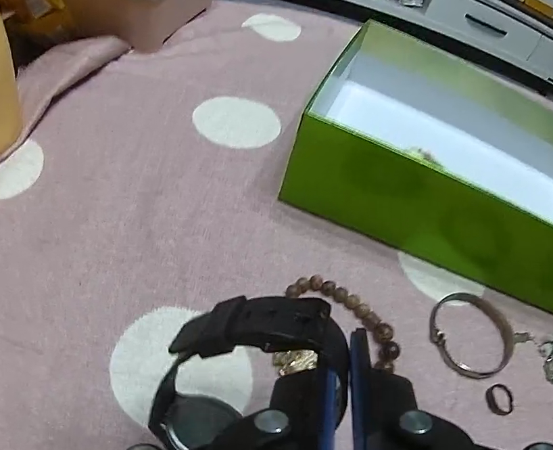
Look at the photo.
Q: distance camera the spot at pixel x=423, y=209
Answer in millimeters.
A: ~241 mm
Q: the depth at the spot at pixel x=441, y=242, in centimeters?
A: ~25.4 cm
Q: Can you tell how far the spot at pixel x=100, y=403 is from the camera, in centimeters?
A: ~17.1 cm
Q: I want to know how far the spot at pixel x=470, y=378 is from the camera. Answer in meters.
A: ~0.217 m
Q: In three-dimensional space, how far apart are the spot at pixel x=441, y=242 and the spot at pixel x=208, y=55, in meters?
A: ~0.287 m
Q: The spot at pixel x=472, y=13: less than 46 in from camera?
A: No
